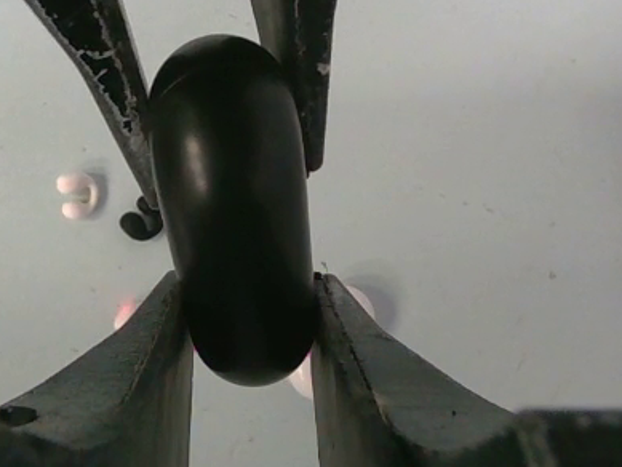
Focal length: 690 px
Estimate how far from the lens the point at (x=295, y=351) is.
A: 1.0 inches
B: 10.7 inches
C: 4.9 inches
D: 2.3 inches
C

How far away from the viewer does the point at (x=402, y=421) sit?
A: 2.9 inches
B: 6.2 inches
A

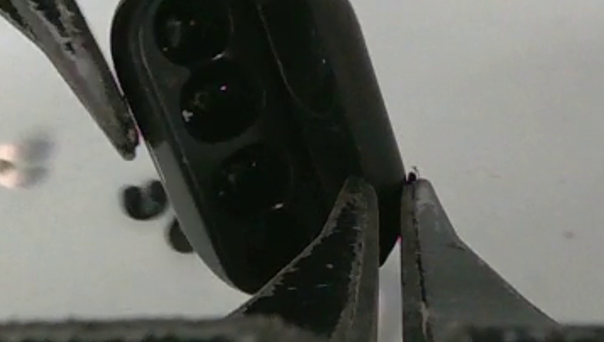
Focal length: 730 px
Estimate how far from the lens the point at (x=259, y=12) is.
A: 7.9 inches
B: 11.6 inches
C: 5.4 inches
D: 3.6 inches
C

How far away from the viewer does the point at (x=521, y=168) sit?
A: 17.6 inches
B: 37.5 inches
A

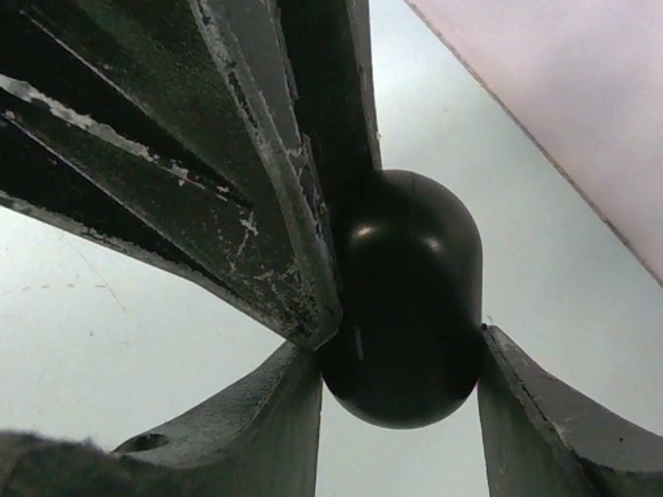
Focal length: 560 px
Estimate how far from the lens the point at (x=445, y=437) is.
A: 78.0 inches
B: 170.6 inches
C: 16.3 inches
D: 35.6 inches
C

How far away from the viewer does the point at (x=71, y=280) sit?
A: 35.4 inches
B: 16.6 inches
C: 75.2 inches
B

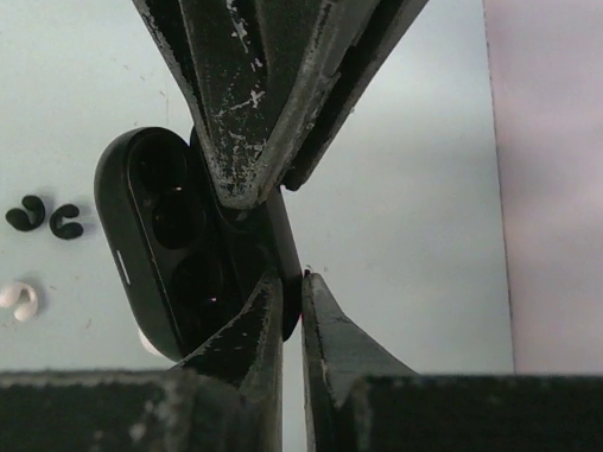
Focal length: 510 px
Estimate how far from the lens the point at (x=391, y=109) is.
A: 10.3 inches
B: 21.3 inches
B

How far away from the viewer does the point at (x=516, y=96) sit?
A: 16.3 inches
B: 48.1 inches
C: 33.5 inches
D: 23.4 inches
D

